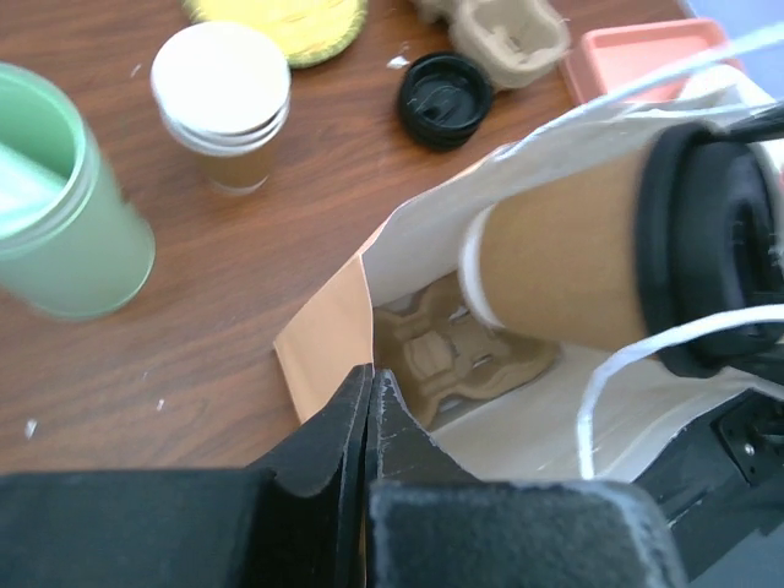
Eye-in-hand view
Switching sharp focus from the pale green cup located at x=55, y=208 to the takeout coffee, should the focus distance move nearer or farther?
Nearer
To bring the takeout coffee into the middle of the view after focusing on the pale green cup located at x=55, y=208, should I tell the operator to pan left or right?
Right
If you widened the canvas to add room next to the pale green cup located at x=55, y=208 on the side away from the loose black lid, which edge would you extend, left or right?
Left
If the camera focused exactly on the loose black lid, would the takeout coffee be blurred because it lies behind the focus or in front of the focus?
In front of the focus
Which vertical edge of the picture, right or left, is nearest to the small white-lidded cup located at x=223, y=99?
Left
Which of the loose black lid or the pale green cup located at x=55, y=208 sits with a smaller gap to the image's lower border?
The pale green cup
